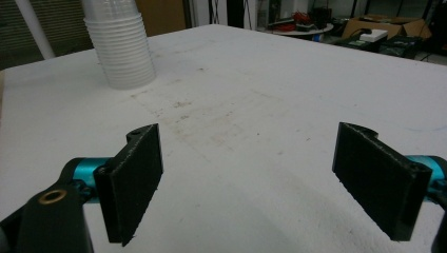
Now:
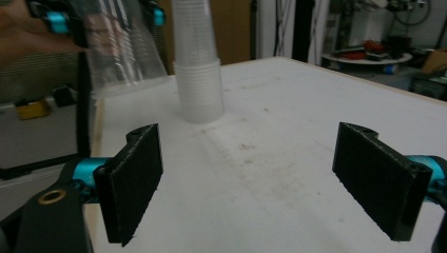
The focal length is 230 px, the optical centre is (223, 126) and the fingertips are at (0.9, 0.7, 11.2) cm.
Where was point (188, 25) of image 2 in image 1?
out of view
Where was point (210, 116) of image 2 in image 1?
[139, 80]
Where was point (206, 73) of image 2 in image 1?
[126, 28]
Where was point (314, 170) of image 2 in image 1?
[252, 114]
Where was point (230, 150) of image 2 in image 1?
[164, 109]
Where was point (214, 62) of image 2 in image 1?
[135, 15]
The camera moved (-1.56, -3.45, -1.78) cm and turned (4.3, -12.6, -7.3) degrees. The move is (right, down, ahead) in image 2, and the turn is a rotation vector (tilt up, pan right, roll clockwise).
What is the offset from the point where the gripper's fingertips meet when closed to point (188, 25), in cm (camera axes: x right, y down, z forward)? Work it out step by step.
Same point in image 1: out of view, so can't triangulate
Depth ~ 29.9 cm
Right of the camera = (x - centre x) * depth / focal length = (188 - 223) * 29.9 / 230 = -4.5 cm
Down from the camera = (y - centre y) * depth / focal length = (25 - 126) * 29.9 / 230 = -13.1 cm
Offset = (right, down, depth) - fingertips = (-4.5, -13.1, 29.9) - (0.9, 0.7, 11.2) = (-5.4, -13.8, 18.7) cm
Between the fingers? no
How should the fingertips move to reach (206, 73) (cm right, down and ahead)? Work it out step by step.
Same point in image 1: (126, 28)
Lens distortion: small
With the camera's turn undone = (126, 28) rotated by (-4.3, 12.6, 7.3) degrees = (194, 45)
Parallax in y = 45 - 73 = -28 px
Pixels from centre = 45 - 126 = -81 px
Depth = (focal length * move down - pixels from centre * move ahead) / parallax = (230 * (-3.45) - (-81) * (-1.78)) / (-28) = (-793.5 - 144.18) / (-28) = -937.68 / (-28) = 33.5 cm
Right of the camera = (x - centre x) * depth / focal length = (206 - 223) * 33.5 / 230 = -2.5 cm
Down from the camera = (y - centre y) * depth / focal length = (73 - 126) * 33.5 / 230 = -7.7 cm
Offset = (right, down, depth) - fingertips = (-2.5, -7.7, 33.5) - (0.9, 0.7, 11.2) = (-3.4, -8.4, 22.3) cm
Between the fingers? no
